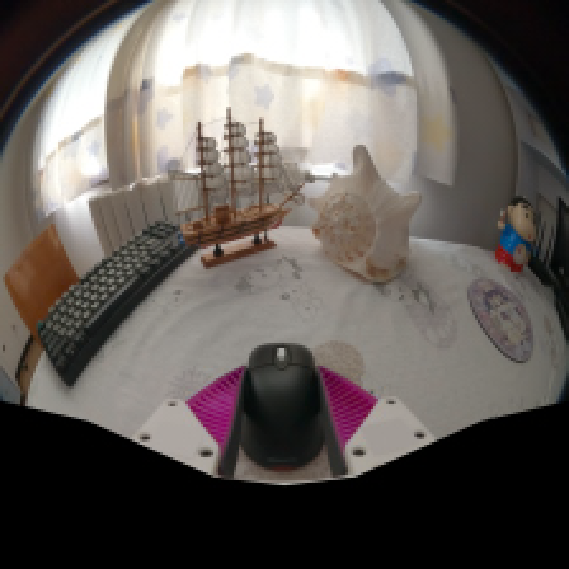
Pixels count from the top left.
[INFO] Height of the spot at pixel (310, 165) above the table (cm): 10.5
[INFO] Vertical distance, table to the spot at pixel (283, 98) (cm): 31.3
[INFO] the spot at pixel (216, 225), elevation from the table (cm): 6.8
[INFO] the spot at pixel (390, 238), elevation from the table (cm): 6.5
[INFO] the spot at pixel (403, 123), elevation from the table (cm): 27.3
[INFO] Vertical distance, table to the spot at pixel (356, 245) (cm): 4.1
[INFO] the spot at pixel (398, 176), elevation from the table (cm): 12.4
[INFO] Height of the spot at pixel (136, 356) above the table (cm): 0.0
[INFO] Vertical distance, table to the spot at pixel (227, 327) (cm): 0.0
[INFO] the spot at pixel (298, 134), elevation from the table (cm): 19.7
